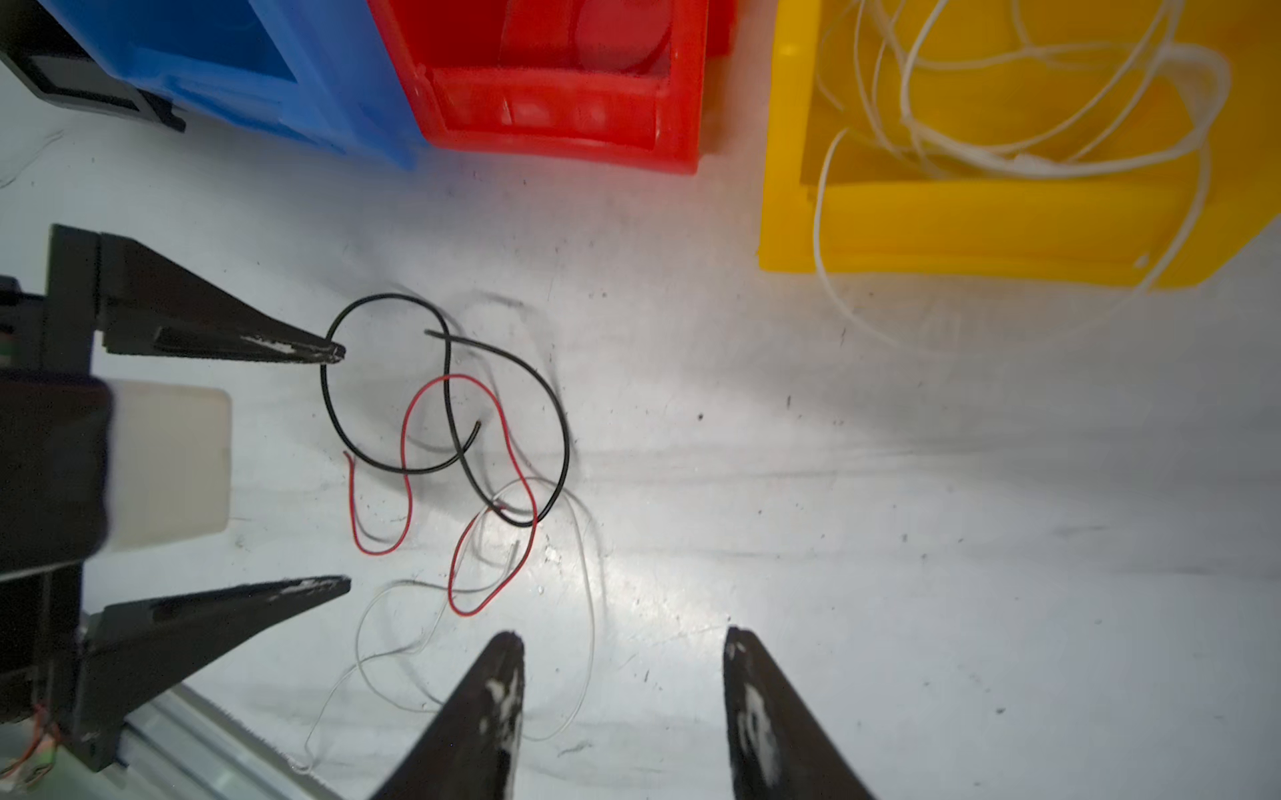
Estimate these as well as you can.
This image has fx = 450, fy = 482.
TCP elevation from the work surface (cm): 10.8
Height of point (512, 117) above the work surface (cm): 3.6
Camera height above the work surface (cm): 19.7
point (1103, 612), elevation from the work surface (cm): 0.0
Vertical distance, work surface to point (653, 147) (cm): 3.3
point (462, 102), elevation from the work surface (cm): 4.0
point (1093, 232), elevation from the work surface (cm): 3.8
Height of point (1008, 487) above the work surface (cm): 0.0
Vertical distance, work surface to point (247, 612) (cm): 10.3
